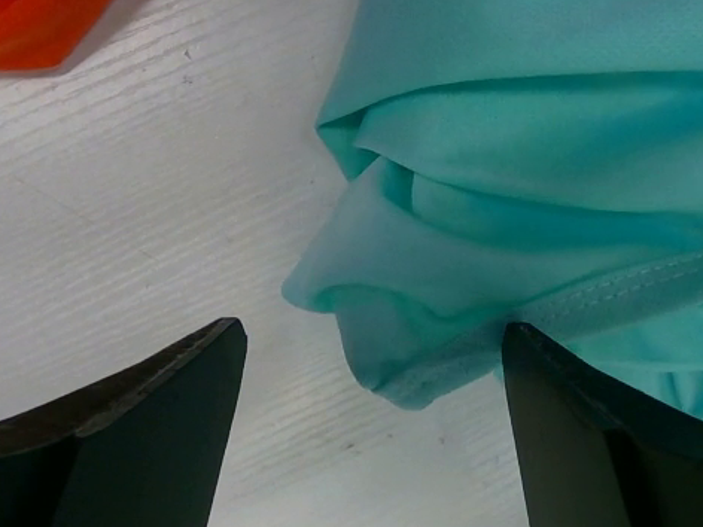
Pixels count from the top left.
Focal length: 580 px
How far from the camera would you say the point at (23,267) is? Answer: ~7.6 inches.
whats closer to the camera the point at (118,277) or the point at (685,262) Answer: The point at (685,262).
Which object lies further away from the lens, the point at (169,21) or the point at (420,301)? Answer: The point at (169,21).
